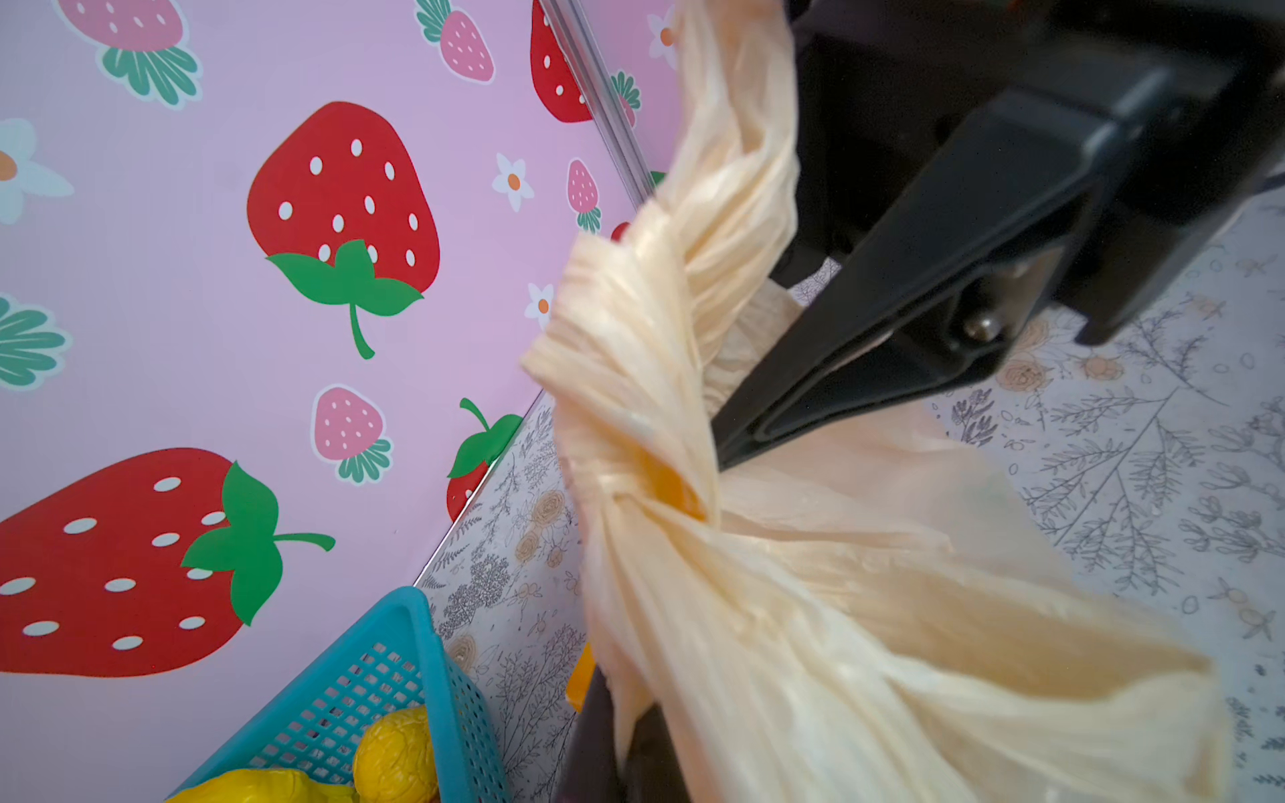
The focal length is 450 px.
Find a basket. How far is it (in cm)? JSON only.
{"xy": [385, 667], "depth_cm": 33.2}
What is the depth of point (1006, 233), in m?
0.071
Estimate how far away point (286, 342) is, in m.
0.412
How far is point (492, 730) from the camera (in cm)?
33.4
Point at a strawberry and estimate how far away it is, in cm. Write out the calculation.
Position in the image: (140, 570)
Opposite edges: (167, 450), (167, 670)
Apparent size = 670 - 450 = 220 px
Real size ≈ 17.0 cm
Distance = focal length · real size / apparent size = 450 · 17.0 / 220 = 34.8 cm
